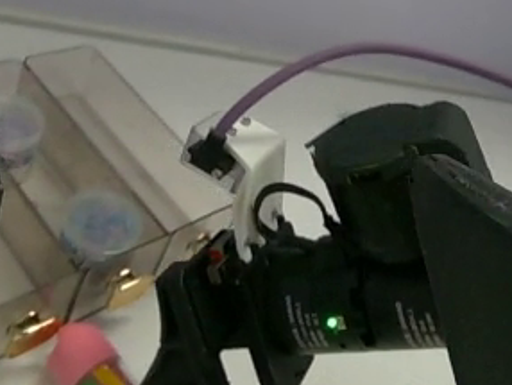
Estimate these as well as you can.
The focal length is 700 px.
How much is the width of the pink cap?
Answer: 1.5 inches
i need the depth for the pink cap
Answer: 17.7 inches
